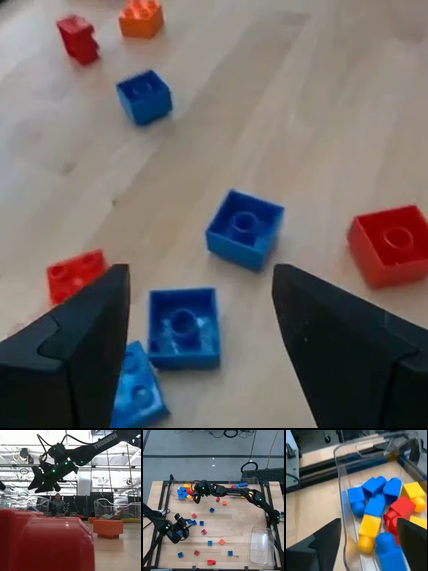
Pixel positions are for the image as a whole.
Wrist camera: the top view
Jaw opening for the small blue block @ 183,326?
About 3.2 centimetres.
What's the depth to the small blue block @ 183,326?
About 18.0 centimetres.
